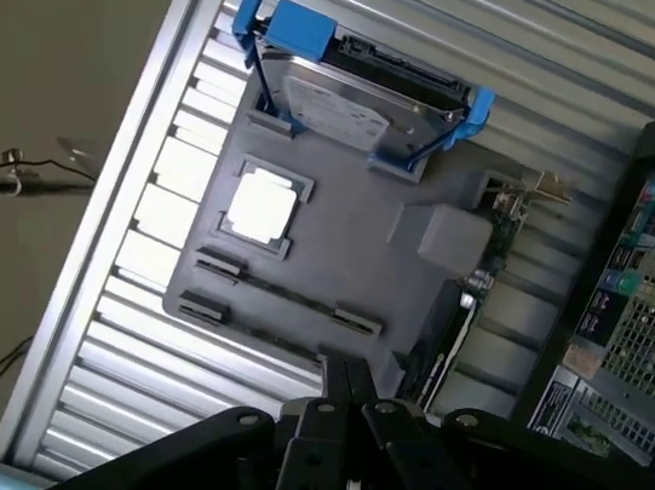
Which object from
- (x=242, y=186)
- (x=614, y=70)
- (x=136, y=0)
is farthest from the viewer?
(x=136, y=0)

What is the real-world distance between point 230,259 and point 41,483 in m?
0.23

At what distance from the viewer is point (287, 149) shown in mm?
353

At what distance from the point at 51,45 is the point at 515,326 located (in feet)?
4.19

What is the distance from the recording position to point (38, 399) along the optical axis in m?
0.38

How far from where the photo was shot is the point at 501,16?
360 millimetres

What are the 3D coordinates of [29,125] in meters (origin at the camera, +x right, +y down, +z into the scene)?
(-0.761, -0.306, 1.171)

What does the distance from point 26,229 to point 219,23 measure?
43.54 inches

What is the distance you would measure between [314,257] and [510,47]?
21.8 cm

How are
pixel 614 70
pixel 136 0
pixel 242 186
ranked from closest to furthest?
pixel 242 186 < pixel 614 70 < pixel 136 0

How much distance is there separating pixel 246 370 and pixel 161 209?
5.60 inches

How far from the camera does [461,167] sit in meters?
0.36

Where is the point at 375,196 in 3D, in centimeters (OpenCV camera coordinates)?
(3.6, -3.6, 35.7)

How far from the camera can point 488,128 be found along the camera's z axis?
0.36m

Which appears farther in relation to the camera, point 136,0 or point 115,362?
point 136,0

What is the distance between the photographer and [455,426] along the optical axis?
0.339ft

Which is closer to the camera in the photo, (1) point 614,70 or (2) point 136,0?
(1) point 614,70

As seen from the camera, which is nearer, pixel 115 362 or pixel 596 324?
pixel 596 324

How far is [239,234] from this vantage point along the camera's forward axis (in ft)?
1.14

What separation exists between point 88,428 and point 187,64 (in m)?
0.30

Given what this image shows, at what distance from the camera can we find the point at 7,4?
1.15m

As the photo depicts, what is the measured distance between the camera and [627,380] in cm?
29.7

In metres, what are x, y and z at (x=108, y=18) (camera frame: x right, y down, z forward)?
(-0.547, -0.566, 1.148)
